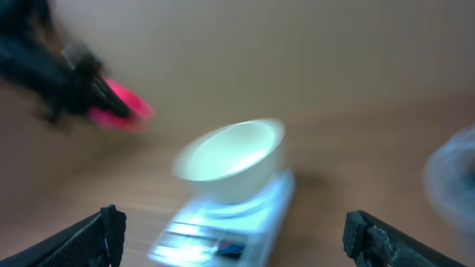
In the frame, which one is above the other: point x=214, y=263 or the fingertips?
the fingertips
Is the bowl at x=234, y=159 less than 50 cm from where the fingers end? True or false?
true
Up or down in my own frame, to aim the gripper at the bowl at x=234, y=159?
down
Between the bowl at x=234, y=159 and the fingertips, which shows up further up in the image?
the bowl at x=234, y=159
